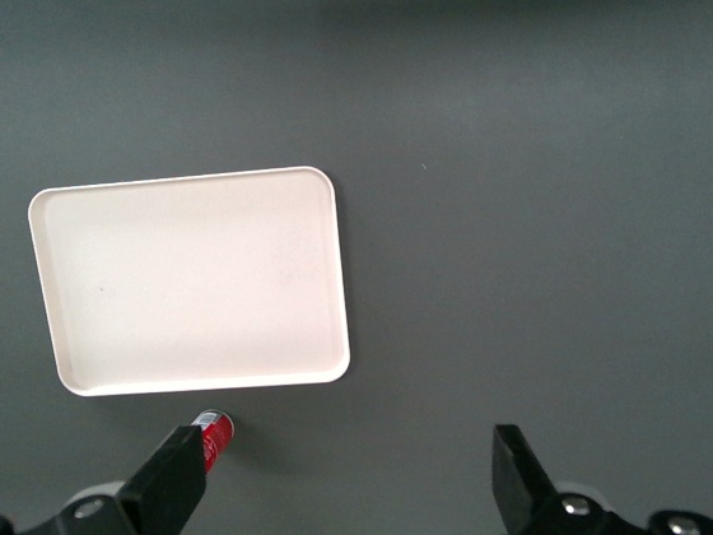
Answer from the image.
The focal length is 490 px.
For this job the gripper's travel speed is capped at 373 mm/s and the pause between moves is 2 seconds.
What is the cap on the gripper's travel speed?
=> 373 mm/s
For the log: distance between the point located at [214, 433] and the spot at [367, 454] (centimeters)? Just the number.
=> 19.6
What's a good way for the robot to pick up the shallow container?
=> Grip it gently by its raised rim and keep it level while lifting.
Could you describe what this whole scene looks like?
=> A shallow, pale rectangular tray sits empty on a plain dark grey surface. Two black gripper fingers reach in from the bottom corners, and a small red cylindrical object is partly visible beside the left one.
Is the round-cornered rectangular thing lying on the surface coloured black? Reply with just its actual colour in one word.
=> Pinkish-white
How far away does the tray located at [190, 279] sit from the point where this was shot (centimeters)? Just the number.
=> 61.7
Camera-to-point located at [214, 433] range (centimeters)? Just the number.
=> 60.9
